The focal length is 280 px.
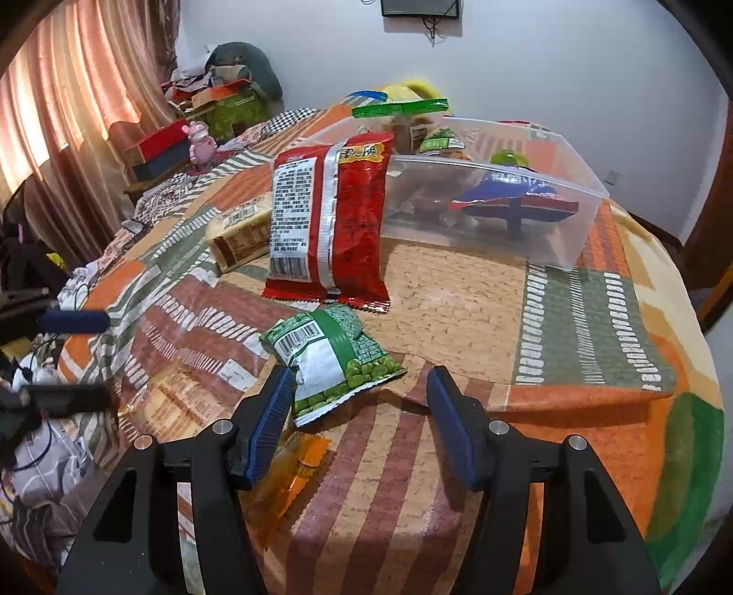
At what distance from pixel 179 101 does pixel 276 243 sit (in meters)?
1.930

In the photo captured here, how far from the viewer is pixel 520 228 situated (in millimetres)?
167

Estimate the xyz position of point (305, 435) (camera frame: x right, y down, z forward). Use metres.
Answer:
(-0.022, 0.054, 0.107)

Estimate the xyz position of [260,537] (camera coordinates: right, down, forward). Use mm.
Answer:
(-41, 97, 83)

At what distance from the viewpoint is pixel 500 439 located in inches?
2.64

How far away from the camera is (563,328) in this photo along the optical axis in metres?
0.137

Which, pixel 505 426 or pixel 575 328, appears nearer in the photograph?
pixel 505 426

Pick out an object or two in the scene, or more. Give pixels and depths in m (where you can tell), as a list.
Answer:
- green pea packet (330, 361): 0.121 m
- clear plastic container (572, 214)
- patchwork blanket (458, 293): 0.169 m
- curtain (68, 114)
- beige biscuit block (238, 233): 0.221 m
- pink toy (201, 139): 0.864 m

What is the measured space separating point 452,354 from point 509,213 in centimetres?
10.4

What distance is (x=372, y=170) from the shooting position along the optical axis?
157mm

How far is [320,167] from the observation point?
16.5cm

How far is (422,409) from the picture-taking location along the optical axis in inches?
4.75

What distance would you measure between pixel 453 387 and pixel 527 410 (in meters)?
0.043

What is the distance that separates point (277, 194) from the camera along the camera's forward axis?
0.174 meters

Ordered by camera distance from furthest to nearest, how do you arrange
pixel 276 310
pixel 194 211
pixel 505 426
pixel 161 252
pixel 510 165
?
pixel 194 211 → pixel 161 252 → pixel 510 165 → pixel 276 310 → pixel 505 426

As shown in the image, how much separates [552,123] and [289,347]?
5.694 ft

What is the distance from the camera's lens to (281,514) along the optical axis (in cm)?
9.1

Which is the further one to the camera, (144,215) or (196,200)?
(144,215)
